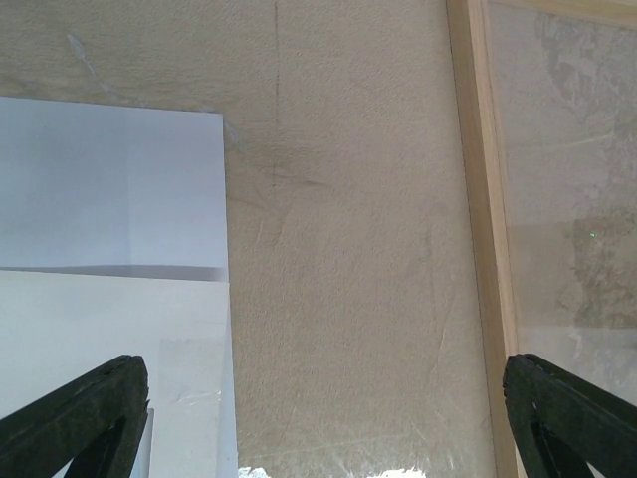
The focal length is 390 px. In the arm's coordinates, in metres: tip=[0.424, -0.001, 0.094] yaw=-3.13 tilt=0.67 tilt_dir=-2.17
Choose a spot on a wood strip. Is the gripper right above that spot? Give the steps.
Wood strip: at (468, 45)
Where the gripper would land: (249, 333)
Gap right in the picture ≈ 0.122 m
Gap up in the picture ≈ 0.155 m
Picture right, in the arm's axes = (cos(yaw), sin(yaw)) = (cos(-3.13), sin(-3.13)) = (-1.000, -0.012)
Picture up, in the arm's axes = (-sin(yaw), cos(yaw)) = (0.012, -1.000)
Move = gap right × picture right + gap up × picture up = 0.122 × (-1.000, -0.012) + 0.155 × (0.012, -1.000) = (-0.120, -0.156) m
Target = tip + move = (0.424, -0.001) + (-0.120, -0.156) = (0.304, -0.157) m
Distance to move = √((-0.120)² + (-0.156)²) = 0.197 m
Lined up (within 0.02 m)? 0.197 ≥ 0.02, so no
